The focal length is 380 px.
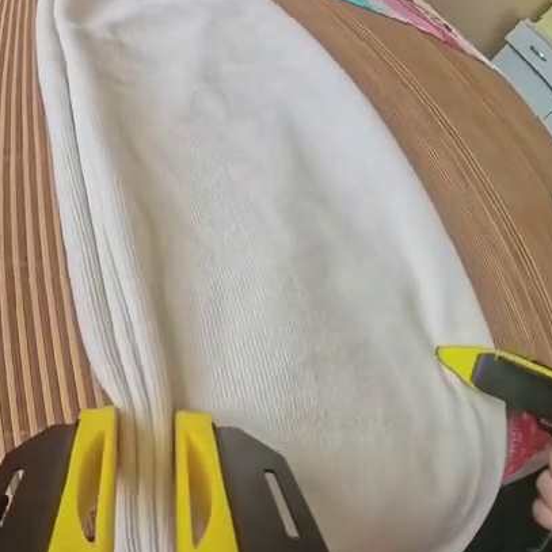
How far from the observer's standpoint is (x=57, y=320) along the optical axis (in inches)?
6.48

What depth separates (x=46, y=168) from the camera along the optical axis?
21.1 cm

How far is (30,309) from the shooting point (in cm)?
16.3

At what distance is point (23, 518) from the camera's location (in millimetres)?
56

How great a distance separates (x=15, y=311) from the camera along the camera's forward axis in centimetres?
16.0

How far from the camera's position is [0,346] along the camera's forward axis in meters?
0.147

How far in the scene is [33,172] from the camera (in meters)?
0.207

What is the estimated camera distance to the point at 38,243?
18.3cm

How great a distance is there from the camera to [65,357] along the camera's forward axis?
0.516 feet
